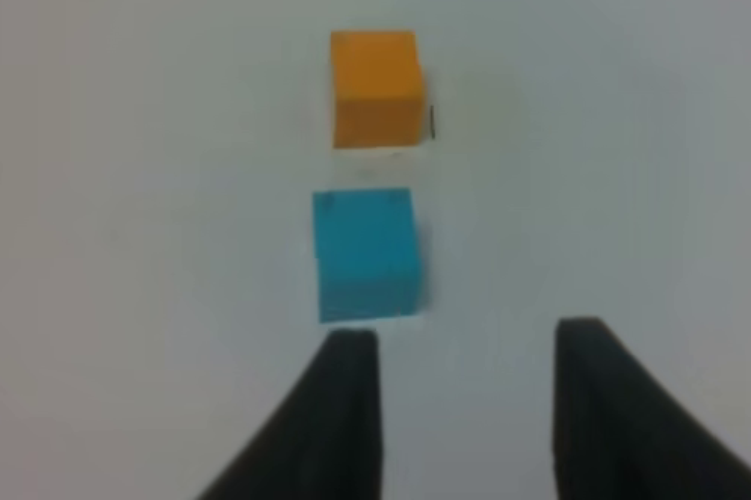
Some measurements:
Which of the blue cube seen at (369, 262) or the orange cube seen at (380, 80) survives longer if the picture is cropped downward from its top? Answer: the blue cube
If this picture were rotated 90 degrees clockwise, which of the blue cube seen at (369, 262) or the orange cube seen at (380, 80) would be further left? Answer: the blue cube
